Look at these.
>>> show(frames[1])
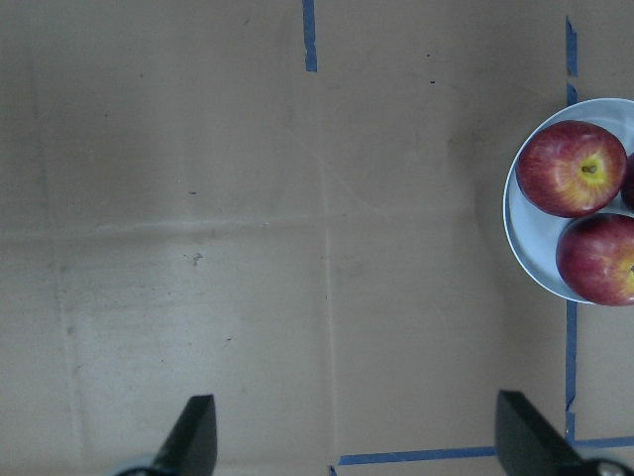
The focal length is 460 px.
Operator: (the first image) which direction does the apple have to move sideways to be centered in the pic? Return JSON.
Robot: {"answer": "left"}
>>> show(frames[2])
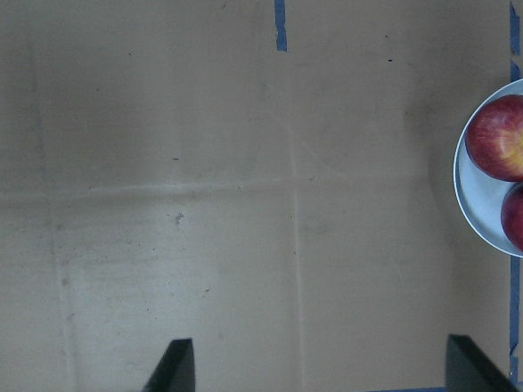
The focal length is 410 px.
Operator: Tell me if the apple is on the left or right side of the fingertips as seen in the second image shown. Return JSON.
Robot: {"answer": "right"}
